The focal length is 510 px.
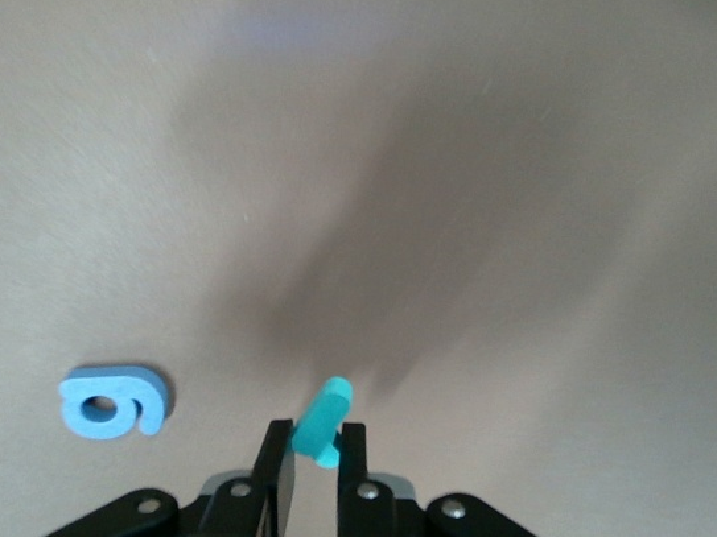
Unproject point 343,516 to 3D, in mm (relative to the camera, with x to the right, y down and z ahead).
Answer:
(-3, 53, 109)

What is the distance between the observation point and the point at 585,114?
17.7 cm

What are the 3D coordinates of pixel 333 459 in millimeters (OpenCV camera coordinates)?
(-7, 55, 145)

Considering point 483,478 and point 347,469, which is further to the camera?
point 483,478

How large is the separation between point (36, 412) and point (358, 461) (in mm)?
120

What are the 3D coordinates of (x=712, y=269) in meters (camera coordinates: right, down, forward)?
(0.140, 0.000, 0.201)

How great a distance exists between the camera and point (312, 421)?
14.2 cm

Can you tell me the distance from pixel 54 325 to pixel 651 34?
0.736ft

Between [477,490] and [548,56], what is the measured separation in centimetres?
16.9

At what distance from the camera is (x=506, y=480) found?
8.38 inches

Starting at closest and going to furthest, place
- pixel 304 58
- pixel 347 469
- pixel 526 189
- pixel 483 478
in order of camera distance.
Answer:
pixel 347 469
pixel 304 58
pixel 526 189
pixel 483 478

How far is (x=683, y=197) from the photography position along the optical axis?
0.19 m

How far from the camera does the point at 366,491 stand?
0.384ft

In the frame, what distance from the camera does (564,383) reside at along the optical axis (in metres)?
0.20

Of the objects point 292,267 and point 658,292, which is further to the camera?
point 658,292

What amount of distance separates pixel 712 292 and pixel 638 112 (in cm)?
8.1

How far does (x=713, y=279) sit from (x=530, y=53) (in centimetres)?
11.8

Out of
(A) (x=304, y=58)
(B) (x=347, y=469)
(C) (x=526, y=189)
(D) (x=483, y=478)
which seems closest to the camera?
(B) (x=347, y=469)

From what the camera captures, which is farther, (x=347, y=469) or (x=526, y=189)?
(x=526, y=189)

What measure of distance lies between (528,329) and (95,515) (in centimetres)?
15.3

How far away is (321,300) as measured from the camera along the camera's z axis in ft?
0.59

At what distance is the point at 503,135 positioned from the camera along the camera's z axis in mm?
175

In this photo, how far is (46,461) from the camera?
18.1 cm
